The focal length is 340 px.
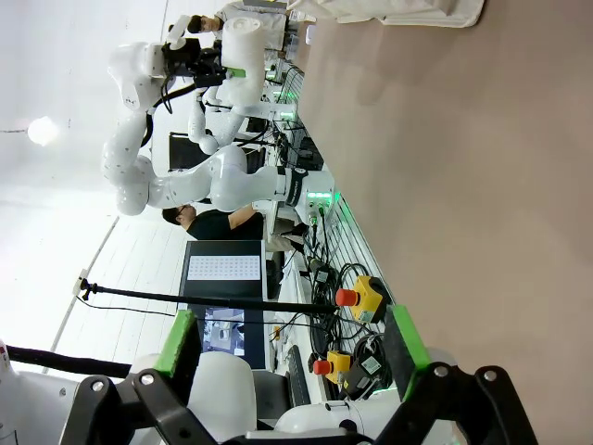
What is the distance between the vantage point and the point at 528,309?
0.654ft

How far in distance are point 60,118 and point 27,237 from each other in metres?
1.921

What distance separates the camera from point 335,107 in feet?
2.315

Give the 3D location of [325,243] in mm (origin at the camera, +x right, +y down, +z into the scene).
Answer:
(95, 49, 1118)

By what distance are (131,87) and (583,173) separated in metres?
0.803

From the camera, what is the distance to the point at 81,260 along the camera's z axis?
10.825 ft

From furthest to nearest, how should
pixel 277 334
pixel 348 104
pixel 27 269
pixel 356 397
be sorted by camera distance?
pixel 27 269
pixel 277 334
pixel 356 397
pixel 348 104

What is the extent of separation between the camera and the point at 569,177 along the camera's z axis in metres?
0.173

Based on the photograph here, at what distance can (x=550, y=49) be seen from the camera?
17.7 centimetres

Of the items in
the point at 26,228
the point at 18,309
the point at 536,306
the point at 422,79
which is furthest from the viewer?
the point at 26,228

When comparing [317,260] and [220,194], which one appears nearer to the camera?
[220,194]

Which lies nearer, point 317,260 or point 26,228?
point 317,260

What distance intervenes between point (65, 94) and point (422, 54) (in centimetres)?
525.3

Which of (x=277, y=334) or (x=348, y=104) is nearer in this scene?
(x=348, y=104)

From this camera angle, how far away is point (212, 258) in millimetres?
1479

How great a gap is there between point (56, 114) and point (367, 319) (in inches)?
207.84

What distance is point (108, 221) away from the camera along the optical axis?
396.4cm

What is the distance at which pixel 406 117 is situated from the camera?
0.406m

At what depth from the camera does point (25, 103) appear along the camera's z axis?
141.50 inches

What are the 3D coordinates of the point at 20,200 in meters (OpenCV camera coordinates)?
(-3.978, -0.401, 3.642)

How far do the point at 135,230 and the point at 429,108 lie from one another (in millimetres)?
4275

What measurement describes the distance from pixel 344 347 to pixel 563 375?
77.4cm

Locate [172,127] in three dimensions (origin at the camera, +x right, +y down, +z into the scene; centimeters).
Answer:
(-182.2, -148.1, 453.5)
